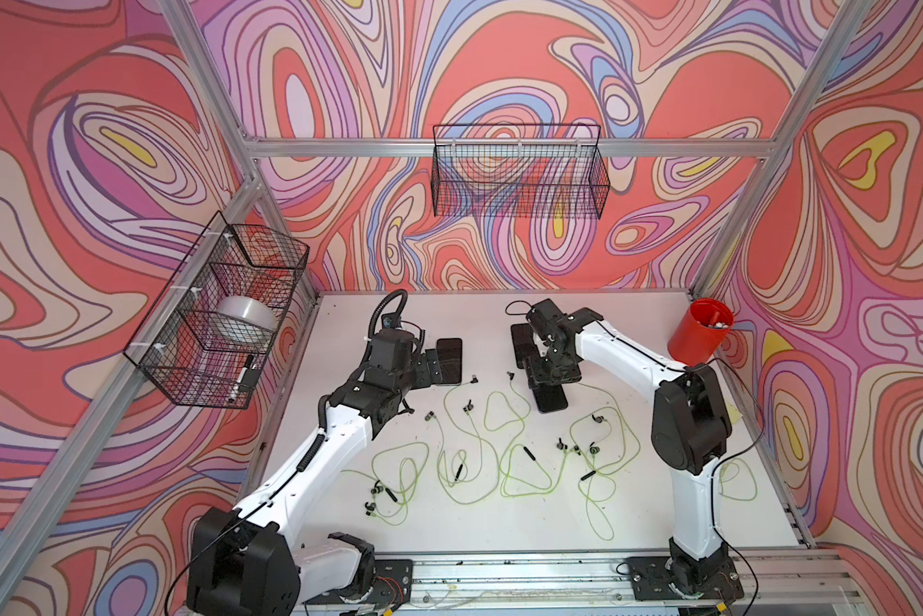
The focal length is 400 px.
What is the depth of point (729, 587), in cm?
73.9
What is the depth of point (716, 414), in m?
0.550
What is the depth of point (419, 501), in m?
0.851
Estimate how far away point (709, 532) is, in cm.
62.2
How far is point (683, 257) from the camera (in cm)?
118.3
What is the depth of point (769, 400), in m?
0.960
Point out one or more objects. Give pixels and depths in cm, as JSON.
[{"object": "white tape roll", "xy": [242, 316], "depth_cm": 74.3}]
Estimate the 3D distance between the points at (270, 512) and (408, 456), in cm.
48.9
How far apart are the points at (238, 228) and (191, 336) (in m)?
0.243
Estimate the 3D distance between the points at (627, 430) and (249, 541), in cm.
77.5
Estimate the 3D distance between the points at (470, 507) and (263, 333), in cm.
53.3
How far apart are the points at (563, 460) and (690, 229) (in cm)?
71.7
